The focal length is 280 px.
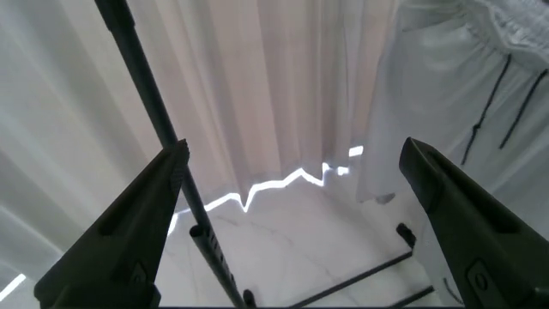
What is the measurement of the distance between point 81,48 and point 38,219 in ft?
2.33

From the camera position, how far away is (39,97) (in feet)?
2.75

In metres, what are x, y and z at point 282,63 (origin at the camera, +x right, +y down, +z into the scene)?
(0.032, -0.364, 1.090)

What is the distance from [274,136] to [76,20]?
82.9 centimetres

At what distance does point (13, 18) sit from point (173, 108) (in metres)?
0.48

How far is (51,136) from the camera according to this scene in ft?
3.06

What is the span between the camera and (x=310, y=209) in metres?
1.36

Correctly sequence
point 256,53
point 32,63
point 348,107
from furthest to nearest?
point 348,107, point 256,53, point 32,63

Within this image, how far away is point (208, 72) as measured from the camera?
0.99m

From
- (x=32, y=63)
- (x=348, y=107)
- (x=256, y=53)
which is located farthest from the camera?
(x=348, y=107)

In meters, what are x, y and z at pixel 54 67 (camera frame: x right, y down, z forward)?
(-0.639, -0.256, 0.793)

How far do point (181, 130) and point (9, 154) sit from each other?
57.0 cm

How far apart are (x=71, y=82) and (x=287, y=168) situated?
0.98 meters

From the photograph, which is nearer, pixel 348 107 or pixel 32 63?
pixel 32 63

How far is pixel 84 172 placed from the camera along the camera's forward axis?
3.474 feet

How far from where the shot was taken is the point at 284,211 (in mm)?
1360

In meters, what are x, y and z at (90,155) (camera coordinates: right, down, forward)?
(-0.677, 0.000, 1.009)

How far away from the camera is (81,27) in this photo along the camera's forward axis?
803 mm

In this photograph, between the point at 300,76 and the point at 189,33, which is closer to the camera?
the point at 189,33

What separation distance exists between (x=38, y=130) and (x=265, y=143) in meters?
0.85

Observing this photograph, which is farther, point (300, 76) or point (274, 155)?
point (274, 155)

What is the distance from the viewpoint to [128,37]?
0.613ft

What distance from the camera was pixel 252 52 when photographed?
1019 mm
